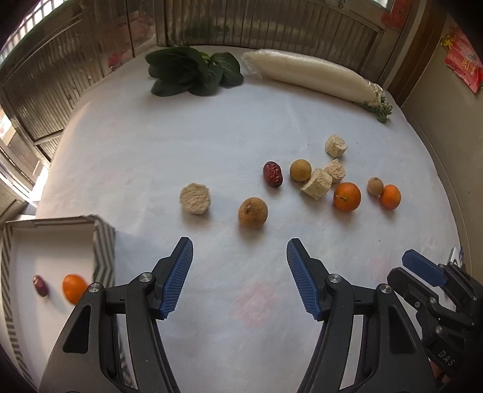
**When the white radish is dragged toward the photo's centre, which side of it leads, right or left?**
left

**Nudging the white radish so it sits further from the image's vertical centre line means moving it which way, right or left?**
right

